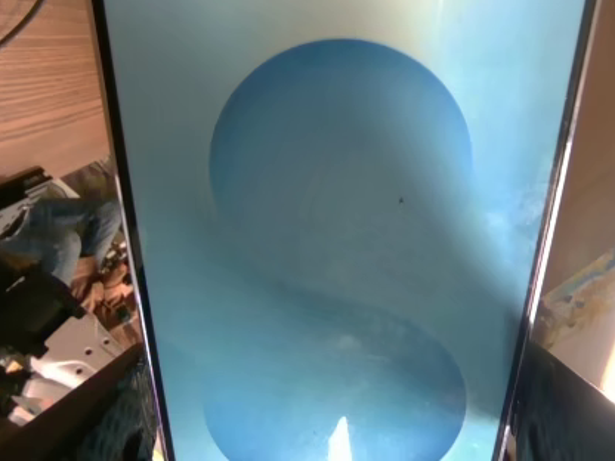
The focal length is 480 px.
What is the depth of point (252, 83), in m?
0.07
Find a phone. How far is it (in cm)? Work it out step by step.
Location: (342, 64)
Edge pixels: (121, 195), (558, 195)
Size in pixels = 558 − 121 = 437 px
Physical size ≈ 7.0 cm
Distance from the camera = focal length × physical size / size in pixels = 480 × 7.0 / 437 = 7.7 cm
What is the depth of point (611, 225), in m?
0.92
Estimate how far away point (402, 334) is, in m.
0.09
